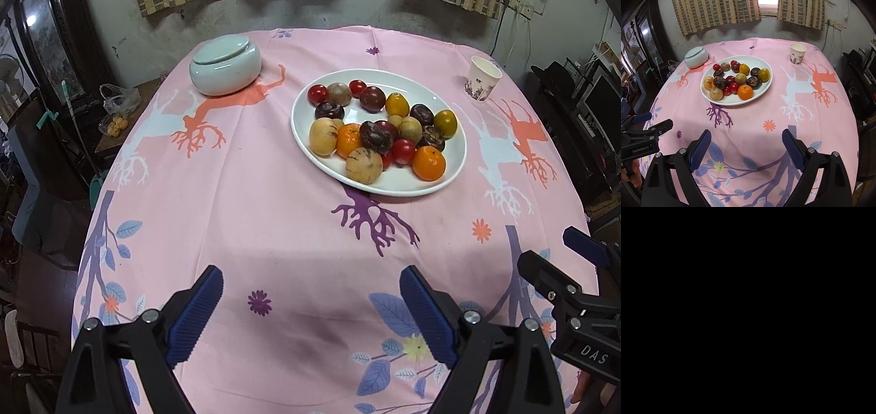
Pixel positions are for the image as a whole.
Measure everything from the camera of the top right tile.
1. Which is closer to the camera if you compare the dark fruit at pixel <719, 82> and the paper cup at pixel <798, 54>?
The dark fruit is nearer the lens.
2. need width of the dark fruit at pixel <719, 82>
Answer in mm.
It measures about 42 millimeters.
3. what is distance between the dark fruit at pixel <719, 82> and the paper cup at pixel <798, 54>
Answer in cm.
It's about 30.6 centimeters.
